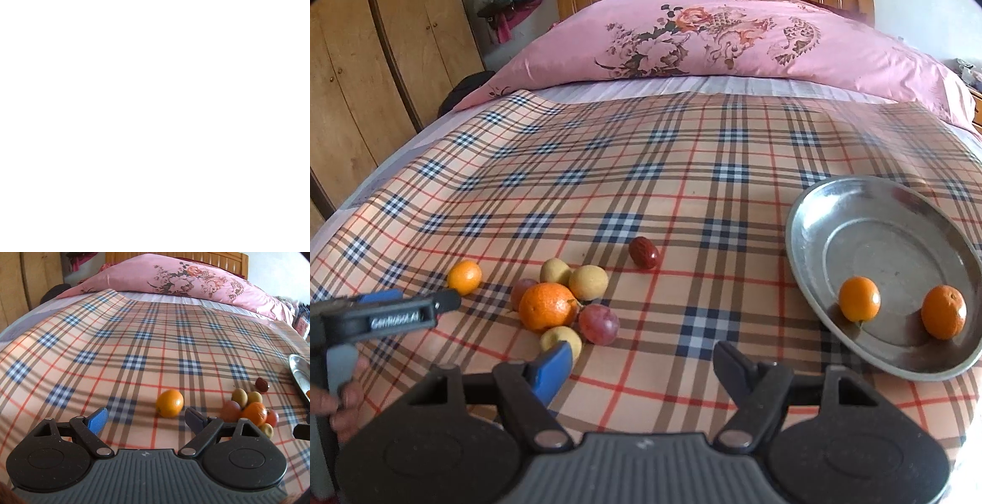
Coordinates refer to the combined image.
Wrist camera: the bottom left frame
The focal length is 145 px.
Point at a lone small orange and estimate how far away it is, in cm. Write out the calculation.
Location: (170, 403)
Endpoints: (169, 389), (169, 418)
Span in the image = 418 − 389 = 29 px
True span ≈ 3.5 cm
Distance from the camera = focal length × true span ÷ span in the image = 145 × 3.5 ÷ 29 = 17.5 cm
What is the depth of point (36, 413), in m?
0.16
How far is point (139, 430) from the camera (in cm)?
16.3
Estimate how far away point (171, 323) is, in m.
0.39
